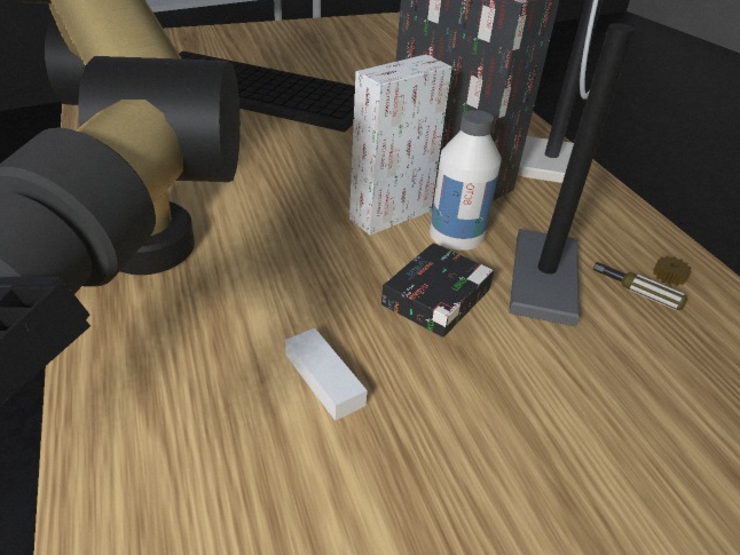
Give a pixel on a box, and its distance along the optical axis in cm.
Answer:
[396,141], 62.6 cm

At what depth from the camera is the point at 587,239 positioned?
698 mm

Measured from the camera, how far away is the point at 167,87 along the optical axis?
1.106 ft

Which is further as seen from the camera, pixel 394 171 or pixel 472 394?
pixel 394 171

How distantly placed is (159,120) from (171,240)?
28.1 centimetres

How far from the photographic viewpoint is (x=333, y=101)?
0.91 meters

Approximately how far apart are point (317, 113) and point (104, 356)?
490 mm

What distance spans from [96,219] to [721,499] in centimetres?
45.4

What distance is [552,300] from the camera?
591 mm

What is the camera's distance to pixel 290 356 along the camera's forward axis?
526 mm

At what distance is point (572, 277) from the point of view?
619 mm

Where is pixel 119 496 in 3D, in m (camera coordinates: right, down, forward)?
(-0.174, 0.152, 0.423)

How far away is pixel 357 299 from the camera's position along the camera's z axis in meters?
0.60

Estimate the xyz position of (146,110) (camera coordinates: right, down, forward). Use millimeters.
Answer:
(-121, -90, 332)

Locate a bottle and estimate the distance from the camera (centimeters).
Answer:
[465, 184], 61.9 centimeters

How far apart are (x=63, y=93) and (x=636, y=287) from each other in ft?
1.80

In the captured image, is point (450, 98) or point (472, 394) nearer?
point (472, 394)

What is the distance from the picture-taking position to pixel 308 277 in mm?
619

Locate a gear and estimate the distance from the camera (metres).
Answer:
(671, 270), 0.640 metres
